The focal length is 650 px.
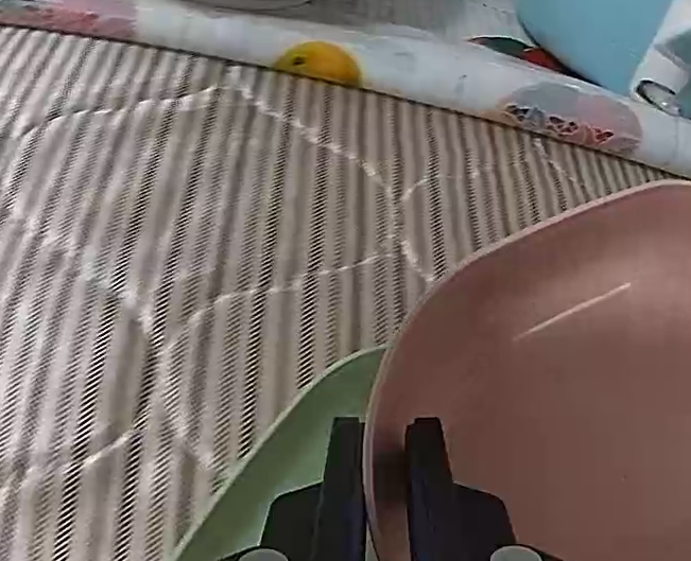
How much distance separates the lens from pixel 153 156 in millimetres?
234

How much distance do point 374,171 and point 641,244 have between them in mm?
125

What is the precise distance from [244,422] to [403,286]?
78 millimetres

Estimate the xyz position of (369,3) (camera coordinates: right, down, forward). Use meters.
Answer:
(0.012, -0.155, 0.342)

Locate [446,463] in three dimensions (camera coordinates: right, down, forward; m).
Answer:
(0.016, 0.029, 0.100)

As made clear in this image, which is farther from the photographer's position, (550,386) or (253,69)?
(253,69)

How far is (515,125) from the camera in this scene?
297 millimetres

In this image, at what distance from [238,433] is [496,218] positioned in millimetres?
142

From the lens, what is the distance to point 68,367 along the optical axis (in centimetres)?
17.8

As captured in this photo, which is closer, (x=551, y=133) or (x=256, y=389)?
(x=256, y=389)

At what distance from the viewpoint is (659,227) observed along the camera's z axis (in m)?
0.160

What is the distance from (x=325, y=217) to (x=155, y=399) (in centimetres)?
9.4

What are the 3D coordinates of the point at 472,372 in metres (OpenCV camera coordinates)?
(0.029, 0.021, 0.147)

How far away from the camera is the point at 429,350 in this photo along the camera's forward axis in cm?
13.7

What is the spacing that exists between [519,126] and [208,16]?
15.3 centimetres

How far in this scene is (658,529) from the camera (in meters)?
0.141

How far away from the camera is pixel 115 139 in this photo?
233 millimetres

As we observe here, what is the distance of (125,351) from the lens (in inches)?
7.36

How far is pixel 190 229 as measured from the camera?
21.9cm

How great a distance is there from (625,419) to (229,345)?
0.382 ft

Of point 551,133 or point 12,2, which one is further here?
point 551,133

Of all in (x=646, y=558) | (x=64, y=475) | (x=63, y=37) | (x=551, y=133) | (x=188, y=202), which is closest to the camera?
(x=646, y=558)

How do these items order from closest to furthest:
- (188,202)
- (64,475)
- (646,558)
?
(646,558) → (64,475) → (188,202)
